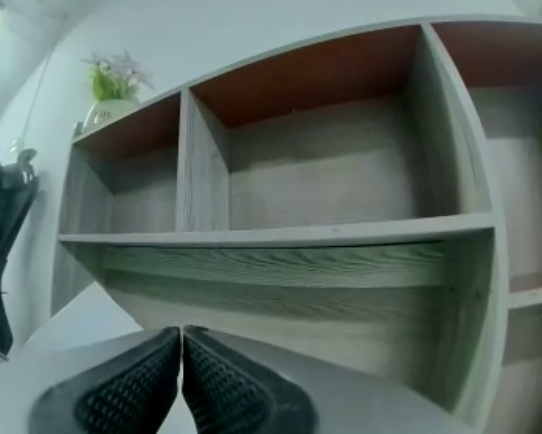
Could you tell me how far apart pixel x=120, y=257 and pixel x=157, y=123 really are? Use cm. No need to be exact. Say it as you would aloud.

twenty-nine centimetres

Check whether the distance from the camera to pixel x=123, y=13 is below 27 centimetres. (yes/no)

no

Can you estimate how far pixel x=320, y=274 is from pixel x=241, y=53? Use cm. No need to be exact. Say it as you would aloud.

forty-five centimetres

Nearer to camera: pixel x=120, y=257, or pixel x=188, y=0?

pixel x=120, y=257

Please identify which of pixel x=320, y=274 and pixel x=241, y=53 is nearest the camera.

pixel x=320, y=274

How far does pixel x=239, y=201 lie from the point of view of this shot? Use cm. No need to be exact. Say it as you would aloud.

thirty-eight centimetres

